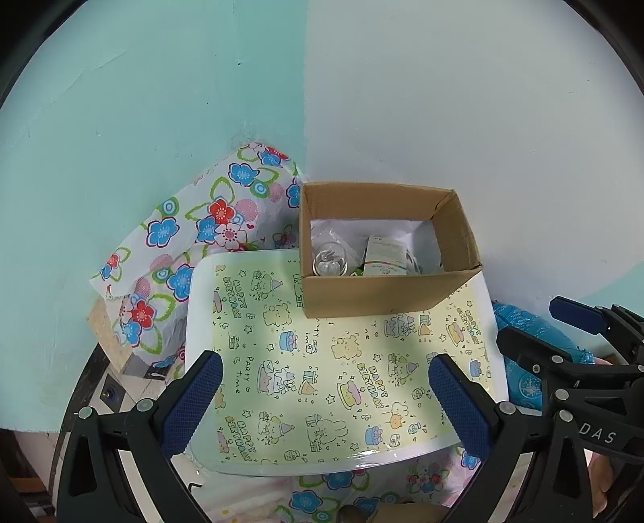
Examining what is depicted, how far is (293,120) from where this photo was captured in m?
0.47

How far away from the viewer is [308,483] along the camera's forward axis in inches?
18.21

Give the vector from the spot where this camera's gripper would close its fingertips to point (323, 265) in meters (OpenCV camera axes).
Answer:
(-0.001, -0.052, 0.202)

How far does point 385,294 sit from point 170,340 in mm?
424

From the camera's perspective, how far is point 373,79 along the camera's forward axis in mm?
312

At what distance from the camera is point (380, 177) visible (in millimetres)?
487

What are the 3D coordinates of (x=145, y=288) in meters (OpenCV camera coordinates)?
(-0.371, 0.019, 0.416)

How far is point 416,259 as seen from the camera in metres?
0.45

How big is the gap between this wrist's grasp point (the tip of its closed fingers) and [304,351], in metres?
0.26

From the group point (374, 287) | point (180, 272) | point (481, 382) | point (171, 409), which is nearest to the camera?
point (171, 409)

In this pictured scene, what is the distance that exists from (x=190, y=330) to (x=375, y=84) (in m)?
0.53

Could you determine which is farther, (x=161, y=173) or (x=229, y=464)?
(x=161, y=173)

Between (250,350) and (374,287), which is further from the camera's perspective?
(250,350)

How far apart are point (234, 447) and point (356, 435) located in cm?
19.6

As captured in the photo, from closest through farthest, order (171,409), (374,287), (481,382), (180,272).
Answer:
(171,409), (374,287), (481,382), (180,272)

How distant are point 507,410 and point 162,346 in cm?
53.8

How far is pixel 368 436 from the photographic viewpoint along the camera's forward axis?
32.8 centimetres

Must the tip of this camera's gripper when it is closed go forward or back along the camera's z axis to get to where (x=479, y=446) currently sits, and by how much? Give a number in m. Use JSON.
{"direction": "back", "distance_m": 0.075}

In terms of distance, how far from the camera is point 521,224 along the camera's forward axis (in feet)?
1.19

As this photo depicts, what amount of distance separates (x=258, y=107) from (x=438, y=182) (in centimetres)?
45.0

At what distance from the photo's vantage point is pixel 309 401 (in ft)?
1.14

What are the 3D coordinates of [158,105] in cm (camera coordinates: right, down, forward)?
(-32.3, -33.7, 30.7)

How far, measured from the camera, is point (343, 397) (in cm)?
35.3

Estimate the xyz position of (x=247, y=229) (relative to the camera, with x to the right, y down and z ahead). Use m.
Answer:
(-0.169, -0.107, 0.516)

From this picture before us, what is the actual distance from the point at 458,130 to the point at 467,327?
1.172 feet

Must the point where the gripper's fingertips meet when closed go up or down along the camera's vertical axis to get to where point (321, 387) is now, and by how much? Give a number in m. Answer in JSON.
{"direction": "down", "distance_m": 0.133}
